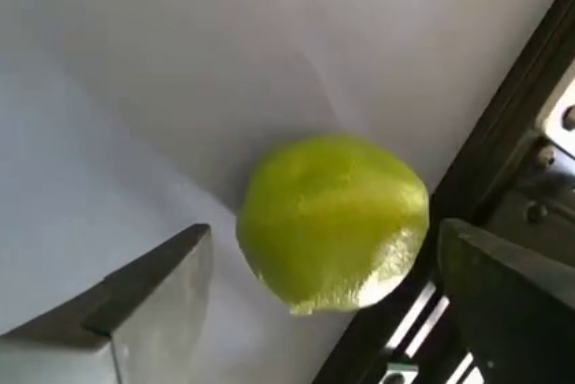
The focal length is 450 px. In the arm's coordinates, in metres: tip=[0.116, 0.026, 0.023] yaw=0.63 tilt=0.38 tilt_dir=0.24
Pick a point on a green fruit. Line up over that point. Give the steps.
Green fruit: pixel (332, 217)
Going straight down, the gripper lands at: (319, 241)
Gap right in the image: about 0.005 m
Gap up in the image: about 0.005 m
Image right, in the arm's axes = (cos(yaw), sin(yaw)) = (cos(0.63), sin(0.63)) = (0.808, 0.589)
Image up, in the arm's axes = (-sin(yaw), cos(yaw)) = (-0.589, 0.808)
Move = gap right * image right + gap up * image up = 0.005 * (0.808, 0.589) + 0.005 * (-0.589, 0.808) = (0.001, 0.007) m
New position = tip + move = (0.116, 0.026) + (0.001, 0.007) = (0.117, 0.033) m
Length of the move = sqrt(0.001^2 + 0.007^2) = 0.007 m
Already lined up (within 0.02 m)? 0.007 < 0.02, so yes
